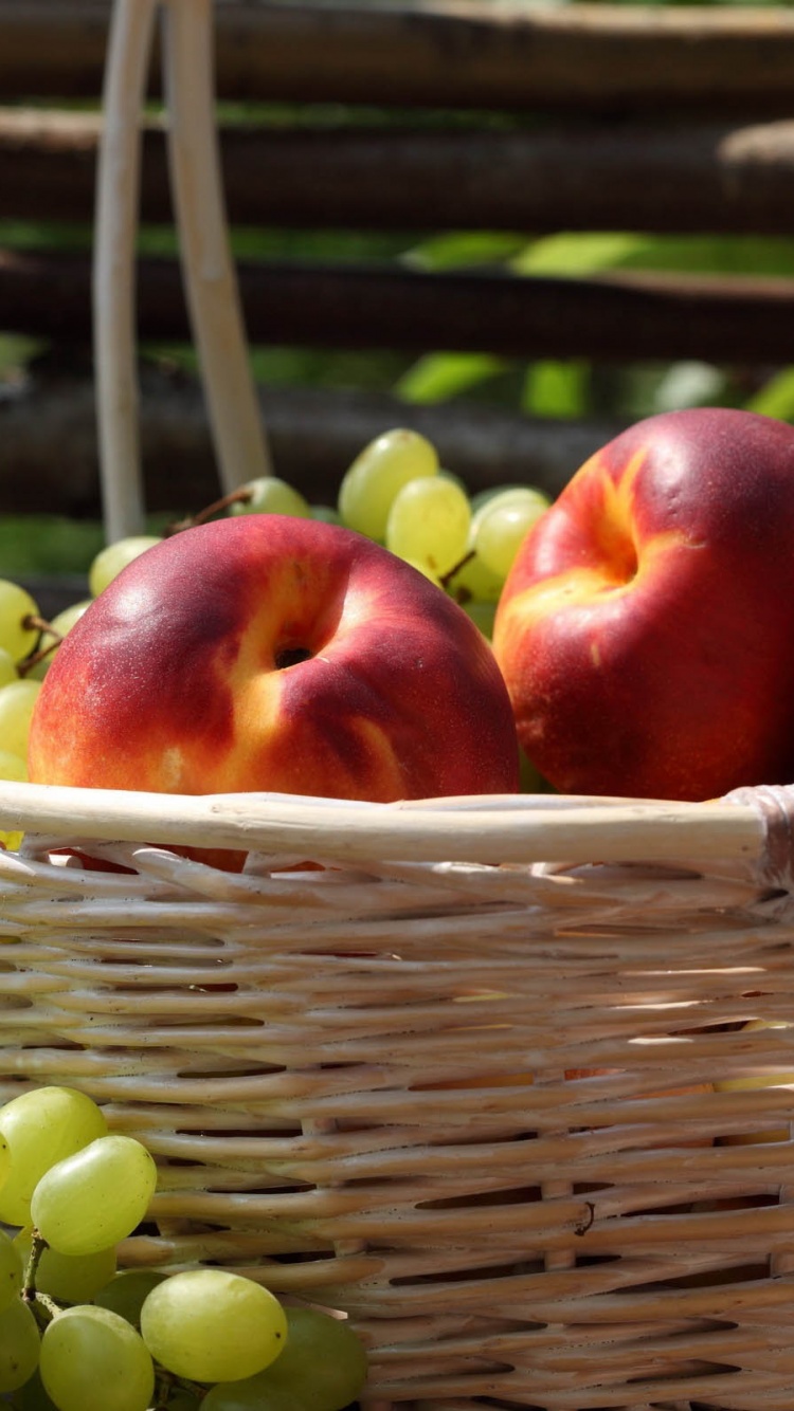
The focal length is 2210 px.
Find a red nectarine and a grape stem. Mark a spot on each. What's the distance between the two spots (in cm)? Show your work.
Red nectarine: at (275, 676), depth ≈ 33.4 cm
Grape stem: at (30, 1288), depth ≈ 31.6 cm
Gap across the image ≈ 9.4 cm
Depth gap = 33.4 - 31.6 = 1.8 cm
Total distance = √(gap across the image² + depth gap²) = √(9.4² + 1.8²) = 9.6 cm
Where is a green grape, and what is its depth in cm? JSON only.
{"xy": [212, 1325], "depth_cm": 29.7}
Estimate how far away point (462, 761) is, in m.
0.337
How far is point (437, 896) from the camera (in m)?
0.297
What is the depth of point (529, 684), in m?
0.377
